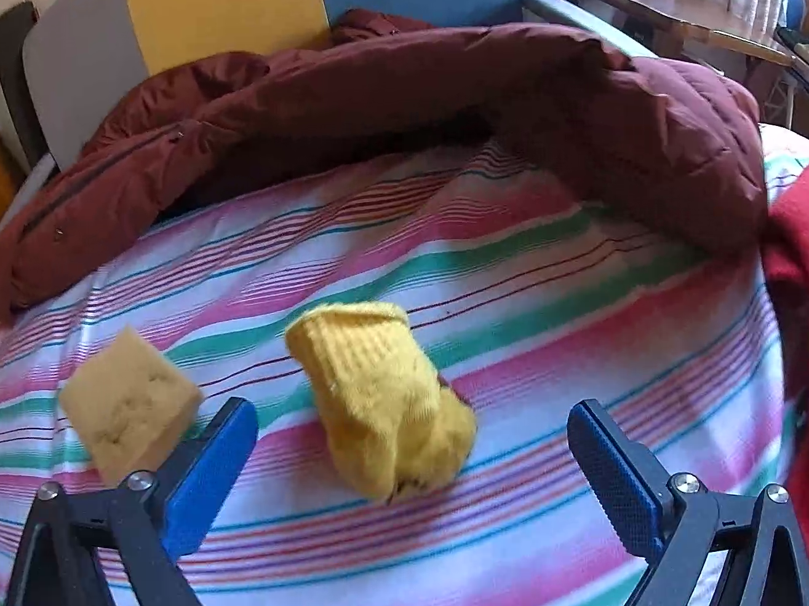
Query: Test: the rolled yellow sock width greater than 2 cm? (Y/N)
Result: Y
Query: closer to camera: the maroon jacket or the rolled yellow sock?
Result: The rolled yellow sock sits closer.
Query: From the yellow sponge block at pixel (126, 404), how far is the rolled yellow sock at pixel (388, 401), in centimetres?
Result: About 12.9 cm, straight-line.
